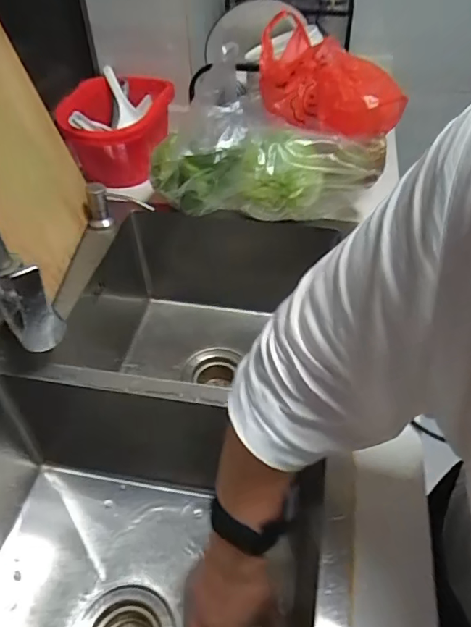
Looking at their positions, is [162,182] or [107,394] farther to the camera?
[162,182]

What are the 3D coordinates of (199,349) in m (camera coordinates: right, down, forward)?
(-0.061, 0.061, 0.853)

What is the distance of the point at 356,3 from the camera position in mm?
1060

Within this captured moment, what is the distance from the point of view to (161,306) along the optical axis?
88.8 cm

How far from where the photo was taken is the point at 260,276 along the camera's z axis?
1239 mm

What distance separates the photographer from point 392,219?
26.5cm

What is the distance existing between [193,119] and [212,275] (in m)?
0.500

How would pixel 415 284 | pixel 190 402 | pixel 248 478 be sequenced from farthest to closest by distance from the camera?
pixel 190 402 > pixel 248 478 > pixel 415 284

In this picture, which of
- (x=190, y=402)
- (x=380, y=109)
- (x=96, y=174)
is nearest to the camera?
(x=190, y=402)

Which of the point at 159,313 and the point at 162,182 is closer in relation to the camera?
the point at 162,182

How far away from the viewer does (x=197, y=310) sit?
88.2cm

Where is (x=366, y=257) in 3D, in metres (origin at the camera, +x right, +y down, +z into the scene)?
(0.074, -0.032, 0.282)

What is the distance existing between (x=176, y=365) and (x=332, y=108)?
45.6cm

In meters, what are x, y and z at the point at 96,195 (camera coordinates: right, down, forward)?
(-0.209, -0.178, 0.747)

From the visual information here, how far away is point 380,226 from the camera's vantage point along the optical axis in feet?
0.900

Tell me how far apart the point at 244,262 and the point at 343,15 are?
0.576 m

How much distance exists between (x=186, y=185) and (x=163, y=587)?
0.528 metres

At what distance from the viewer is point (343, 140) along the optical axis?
2.192 feet

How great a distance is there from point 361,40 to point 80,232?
803 mm

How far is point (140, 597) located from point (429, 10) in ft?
4.411

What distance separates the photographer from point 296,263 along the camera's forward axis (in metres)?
1.232

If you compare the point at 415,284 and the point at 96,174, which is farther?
the point at 96,174

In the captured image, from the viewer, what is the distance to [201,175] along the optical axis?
2.354ft
